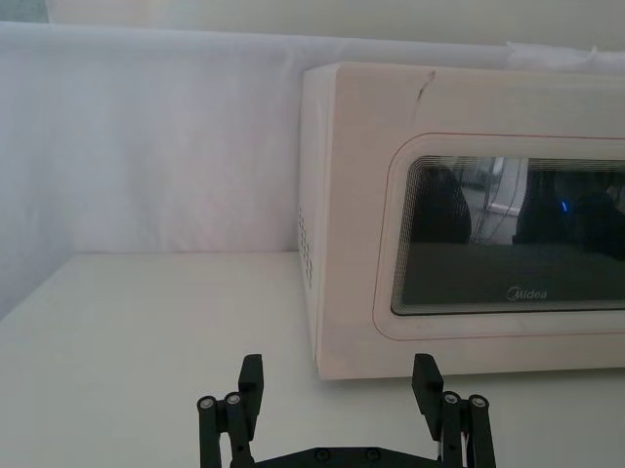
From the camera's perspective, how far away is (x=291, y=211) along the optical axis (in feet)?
1.833

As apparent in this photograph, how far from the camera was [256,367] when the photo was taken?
0.169 meters

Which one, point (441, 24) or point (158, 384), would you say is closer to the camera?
point (158, 384)

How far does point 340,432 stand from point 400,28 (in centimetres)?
56.9

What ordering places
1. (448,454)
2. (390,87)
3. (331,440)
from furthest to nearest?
(331,440)
(390,87)
(448,454)

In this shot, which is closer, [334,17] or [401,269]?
[401,269]

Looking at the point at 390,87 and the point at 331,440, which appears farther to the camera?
the point at 331,440

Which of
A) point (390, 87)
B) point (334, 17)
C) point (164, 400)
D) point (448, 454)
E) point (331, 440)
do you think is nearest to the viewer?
point (448, 454)

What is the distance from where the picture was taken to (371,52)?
49.2cm

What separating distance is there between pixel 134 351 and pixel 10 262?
0.327 metres

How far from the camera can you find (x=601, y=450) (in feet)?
0.903

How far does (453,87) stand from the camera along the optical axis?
0.235 metres

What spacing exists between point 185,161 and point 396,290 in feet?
1.164

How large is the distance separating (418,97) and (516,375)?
26.5 centimetres

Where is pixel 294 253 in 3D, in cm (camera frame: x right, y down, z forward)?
(-3.1, 2.9, 57.2)

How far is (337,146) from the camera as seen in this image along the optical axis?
24.4cm

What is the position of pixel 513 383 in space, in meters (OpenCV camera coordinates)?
(0.172, 0.131, 0.335)

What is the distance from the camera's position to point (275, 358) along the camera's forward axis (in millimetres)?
363

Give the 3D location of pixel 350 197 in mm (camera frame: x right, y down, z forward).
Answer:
(23, -24, 258)

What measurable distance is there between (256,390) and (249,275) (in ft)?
1.174

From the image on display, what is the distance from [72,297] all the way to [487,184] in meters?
0.454

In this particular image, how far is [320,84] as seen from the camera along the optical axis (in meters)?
0.284

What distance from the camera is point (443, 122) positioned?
0.243m
